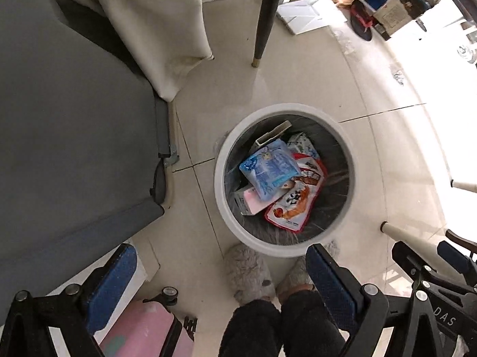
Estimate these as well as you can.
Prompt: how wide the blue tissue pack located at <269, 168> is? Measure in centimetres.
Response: About 8.3 centimetres.

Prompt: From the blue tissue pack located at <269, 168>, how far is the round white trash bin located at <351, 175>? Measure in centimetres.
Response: The distance is about 14.7 centimetres.

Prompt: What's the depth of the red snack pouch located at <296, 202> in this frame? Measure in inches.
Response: The depth is 15.5 inches.

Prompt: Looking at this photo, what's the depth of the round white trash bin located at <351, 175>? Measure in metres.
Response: About 0.311 metres.

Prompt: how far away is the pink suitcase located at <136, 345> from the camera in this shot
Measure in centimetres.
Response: Depth: 35.1 centimetres.

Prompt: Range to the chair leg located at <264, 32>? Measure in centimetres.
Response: 34.8 centimetres or so.

